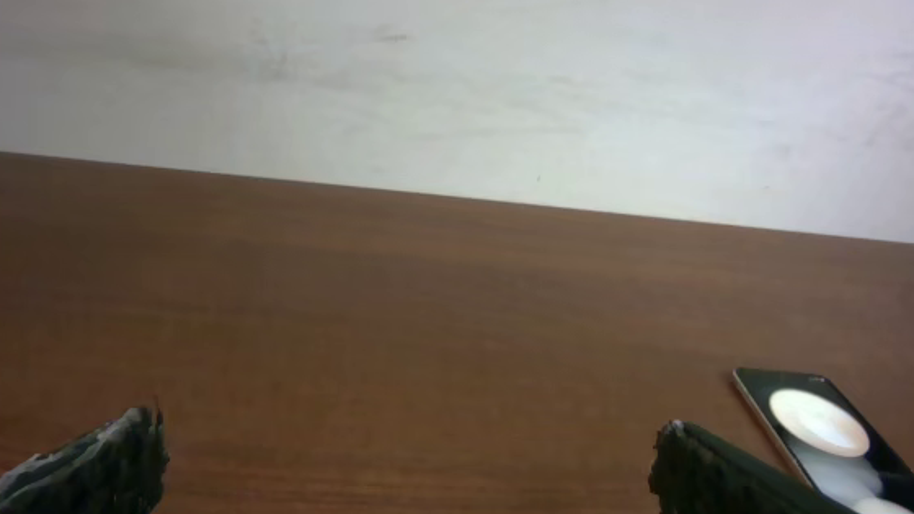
In the photo, the phone is found to the right of the gripper.
The camera is separated from the phone by 32.3 centimetres.
